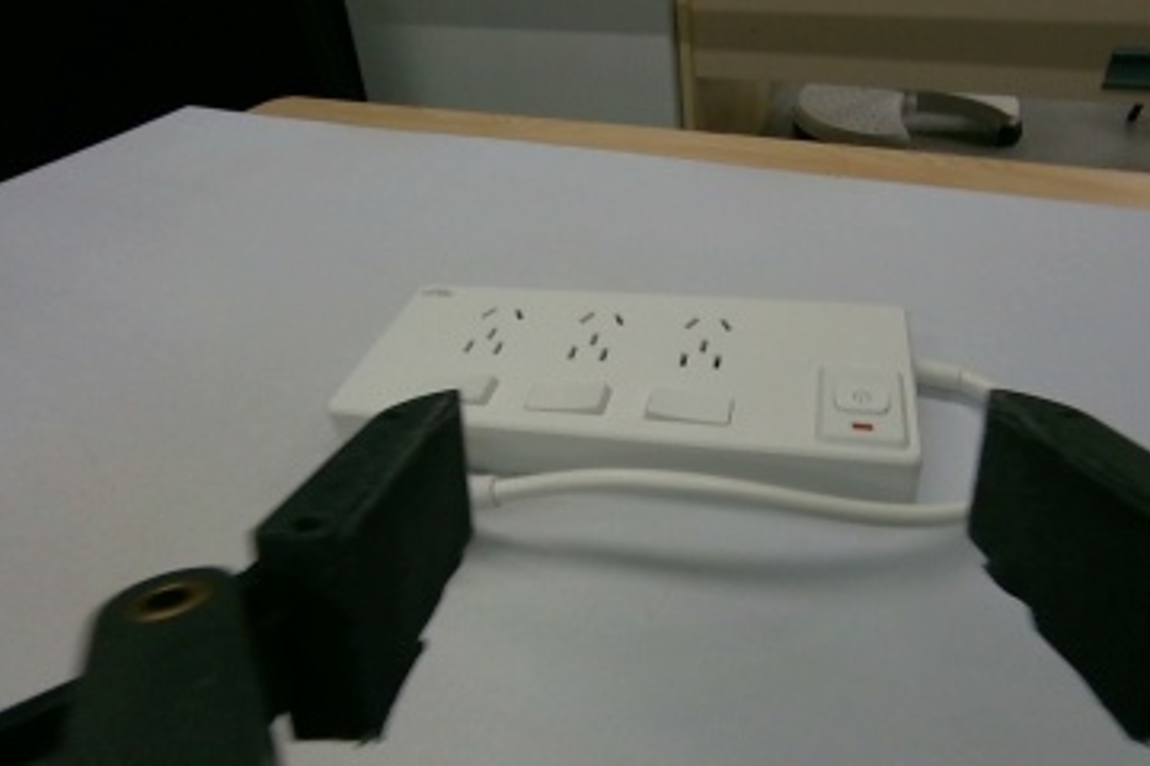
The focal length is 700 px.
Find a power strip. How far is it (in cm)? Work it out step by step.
Position in the image: (742, 390)
Endpoints: (358, 367), (916, 405)
Apparent size = √((916 − 358)² + (405 − 367)²) = 559 px
Physical size ≈ 21.0 cm
Distance from the camera = focal length × physical size / apparent size = 700 × 21.0 / 559 = 26.3 cm
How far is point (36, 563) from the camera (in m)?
0.242
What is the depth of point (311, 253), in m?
0.402
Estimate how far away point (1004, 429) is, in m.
0.088
